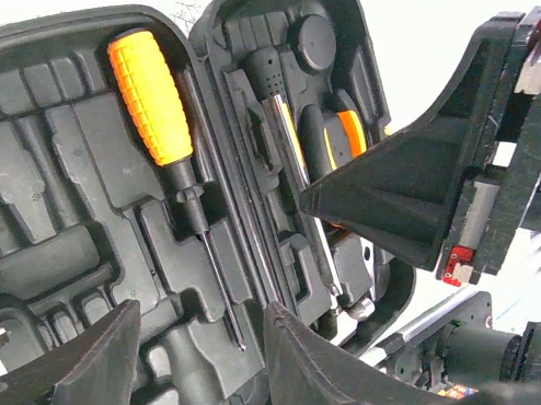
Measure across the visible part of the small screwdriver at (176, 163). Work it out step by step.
Physical span ≈ 18.2 cm
Edge pixels: (127, 32), (245, 347)
Apparent span = √((245 − 127)² + (347 − 32)²) = 336 px
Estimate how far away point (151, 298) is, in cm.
22.0
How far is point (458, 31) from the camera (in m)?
0.425
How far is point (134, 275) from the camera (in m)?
0.214
